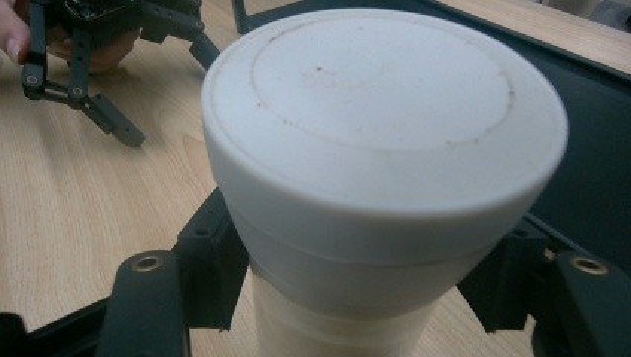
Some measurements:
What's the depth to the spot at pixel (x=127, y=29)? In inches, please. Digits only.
8.7
